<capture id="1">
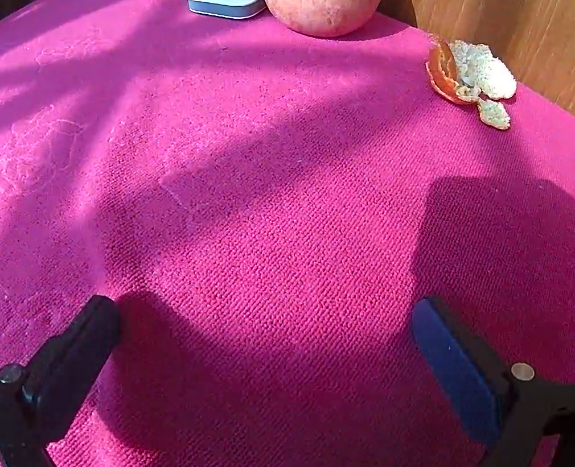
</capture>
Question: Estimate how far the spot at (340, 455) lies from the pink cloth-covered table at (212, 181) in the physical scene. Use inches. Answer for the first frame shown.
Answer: 4.4 inches

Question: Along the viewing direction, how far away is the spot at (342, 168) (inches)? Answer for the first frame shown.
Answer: 5.7 inches

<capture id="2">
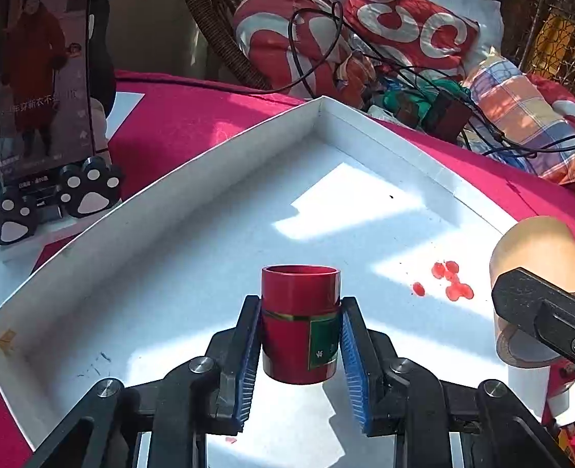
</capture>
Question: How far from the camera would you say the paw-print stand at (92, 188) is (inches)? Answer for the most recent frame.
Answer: 6.0 inches

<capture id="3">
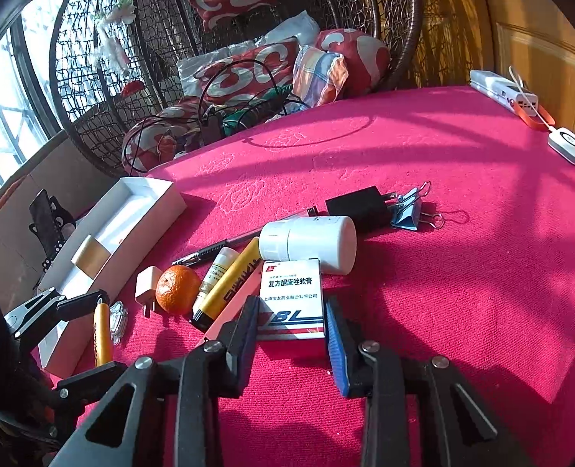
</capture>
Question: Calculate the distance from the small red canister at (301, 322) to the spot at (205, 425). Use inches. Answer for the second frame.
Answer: 1.8 inches

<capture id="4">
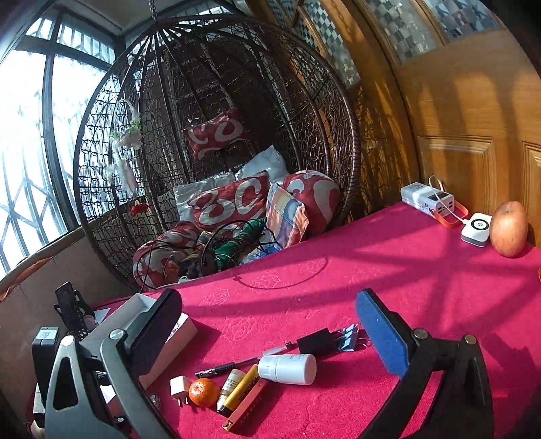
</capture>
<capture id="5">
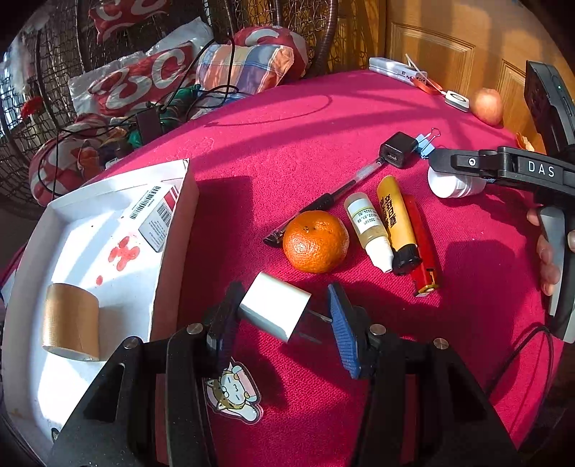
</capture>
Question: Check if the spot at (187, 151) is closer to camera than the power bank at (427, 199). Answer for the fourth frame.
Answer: no

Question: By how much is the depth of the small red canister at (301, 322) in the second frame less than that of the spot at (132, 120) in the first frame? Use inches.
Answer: 2.2 inches

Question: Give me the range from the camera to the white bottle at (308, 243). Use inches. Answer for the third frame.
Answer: 5.2 inches

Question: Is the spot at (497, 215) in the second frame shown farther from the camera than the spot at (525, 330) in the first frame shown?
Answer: yes

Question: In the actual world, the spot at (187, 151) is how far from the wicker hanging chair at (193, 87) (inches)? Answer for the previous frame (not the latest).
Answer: 13.2 inches

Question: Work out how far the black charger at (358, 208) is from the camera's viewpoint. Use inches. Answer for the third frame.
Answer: 6.1 inches

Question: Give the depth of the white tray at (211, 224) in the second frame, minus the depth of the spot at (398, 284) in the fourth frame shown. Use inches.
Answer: -2.4 inches

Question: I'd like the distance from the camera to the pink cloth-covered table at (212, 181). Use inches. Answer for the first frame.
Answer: 5.5 inches

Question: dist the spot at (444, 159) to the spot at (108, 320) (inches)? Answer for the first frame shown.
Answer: 6.0 inches

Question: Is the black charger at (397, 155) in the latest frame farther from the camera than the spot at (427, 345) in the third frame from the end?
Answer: yes

